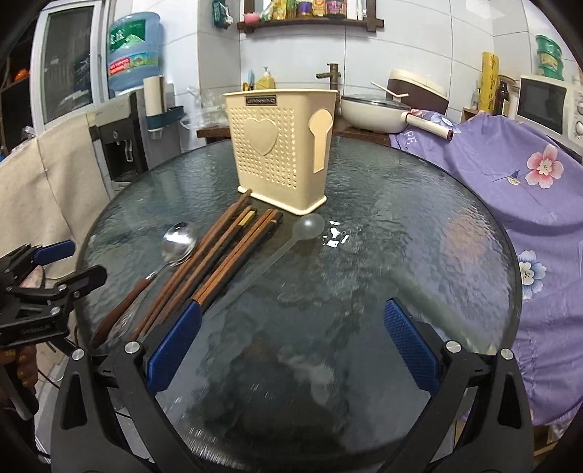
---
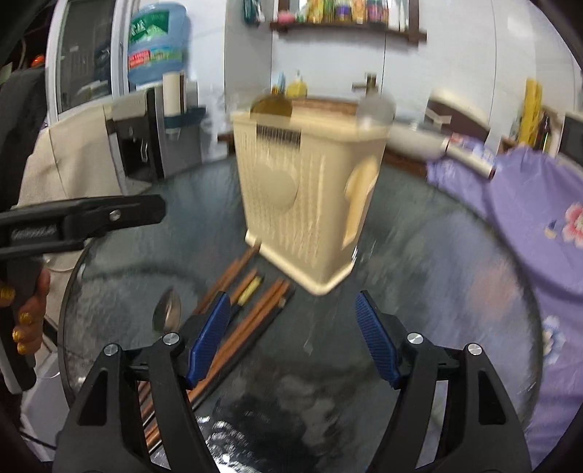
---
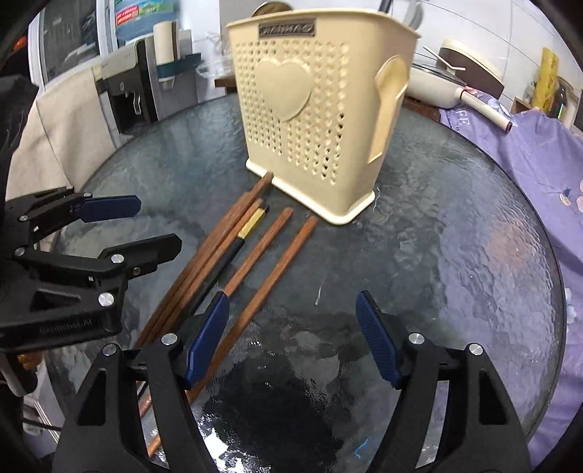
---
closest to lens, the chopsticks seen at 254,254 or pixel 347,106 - Pixel 347,106
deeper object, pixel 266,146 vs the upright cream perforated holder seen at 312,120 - Pixel 266,146
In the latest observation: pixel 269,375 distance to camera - 10.9 cm
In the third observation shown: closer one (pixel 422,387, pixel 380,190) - Pixel 422,387
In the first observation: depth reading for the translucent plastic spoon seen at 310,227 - 26.9 cm
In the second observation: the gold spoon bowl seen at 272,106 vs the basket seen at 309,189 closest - The basket
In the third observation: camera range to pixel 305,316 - 13.3 cm
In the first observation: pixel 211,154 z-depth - 52.9 cm
